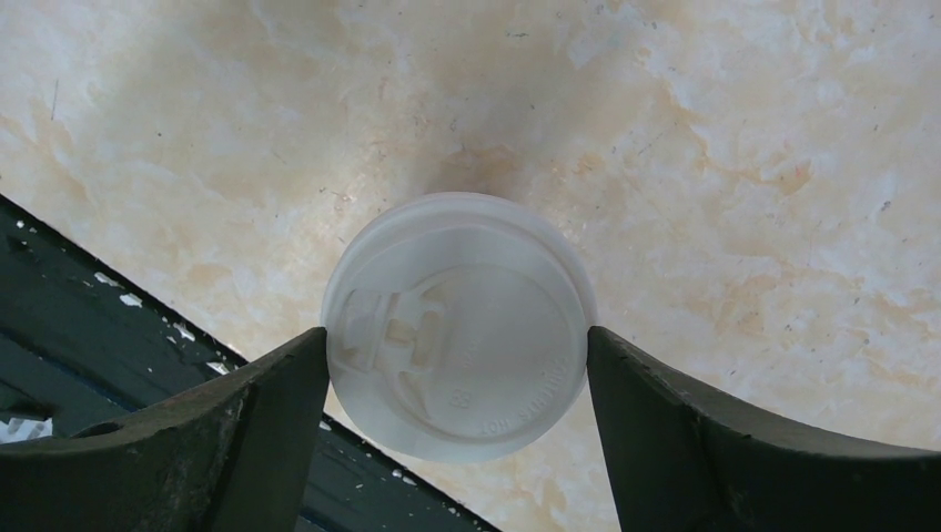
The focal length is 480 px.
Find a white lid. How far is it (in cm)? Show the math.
Pixel: (458, 316)
Opposite edges: (432, 459), (480, 195)
Span in the image = √((480 − 432)² + (459 − 195)²) = 268 px
Real span ≈ 8.4 cm
Distance from the camera = focal length × real span ÷ span in the image = 480 × 8.4 ÷ 268 = 15.0 cm
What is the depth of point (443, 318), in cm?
14.0
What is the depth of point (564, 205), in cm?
25.5
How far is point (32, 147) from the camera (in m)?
0.237
